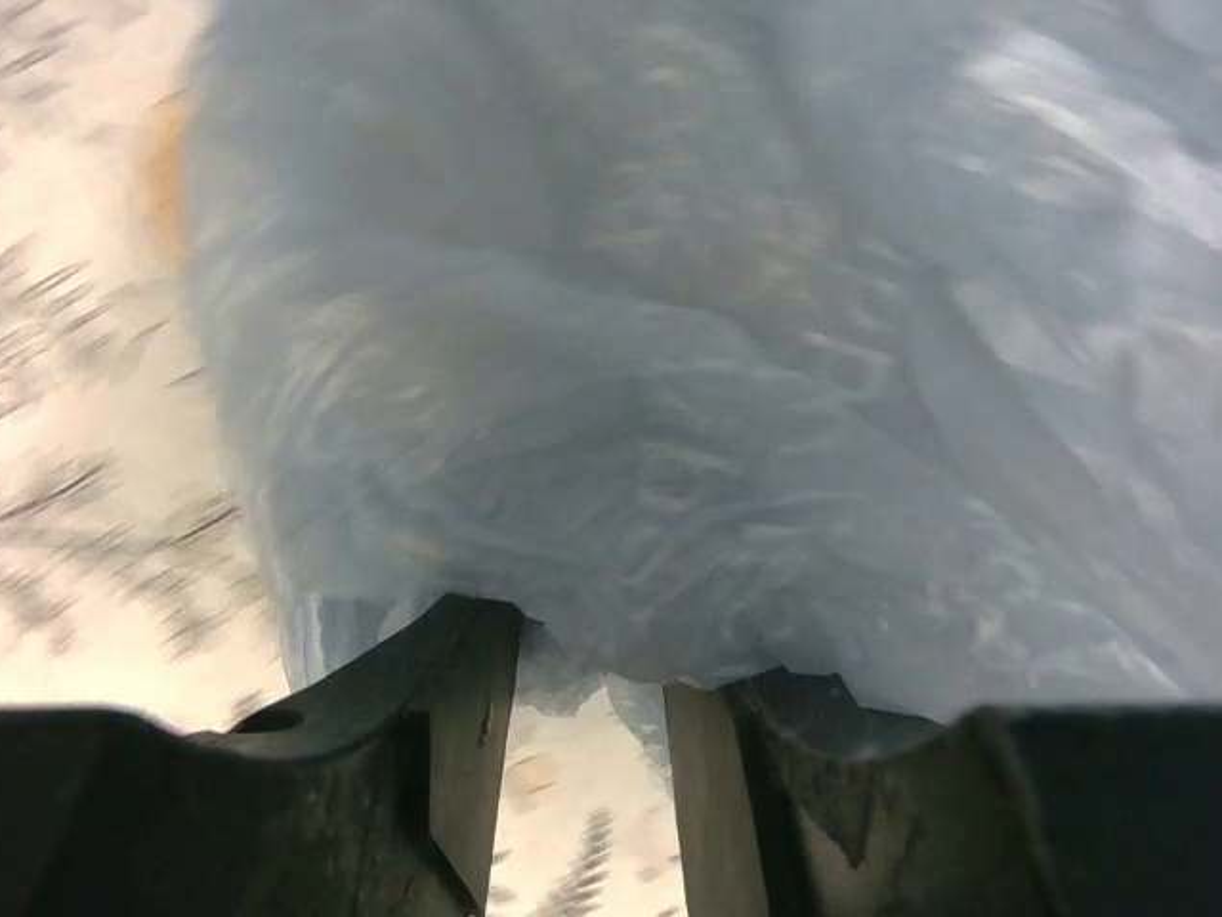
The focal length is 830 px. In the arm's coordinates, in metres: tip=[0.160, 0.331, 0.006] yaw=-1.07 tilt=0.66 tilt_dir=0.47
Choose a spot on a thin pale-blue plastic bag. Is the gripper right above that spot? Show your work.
Thin pale-blue plastic bag: at (799, 335)
Where the gripper would land: (585, 566)
Offset right in the picture ≈ 0.037 m
Offset up in the picture ≈ 0.041 m
Picture right, in the arm's axes = (cos(yaw), sin(yaw)) = (cos(-1.07), sin(-1.07)) = (0.480, -0.877)
Picture up, in the arm's axes = (-sin(yaw), cos(yaw)) = (0.877, 0.480)
Move = offset right · picture right + offset up · picture up = 0.037 · (0.480, -0.877) + 0.041 · (0.877, 0.480) = (0.054, -0.013) m
Goal = tip + move = (0.160, 0.331) + (0.054, -0.013) = (0.214, 0.318) m
Length of the move = √(0.054² + (-0.013)²) = 0.056 m
Lined up (within 0.02 m)? 0.056 ≥ 0.02, so no
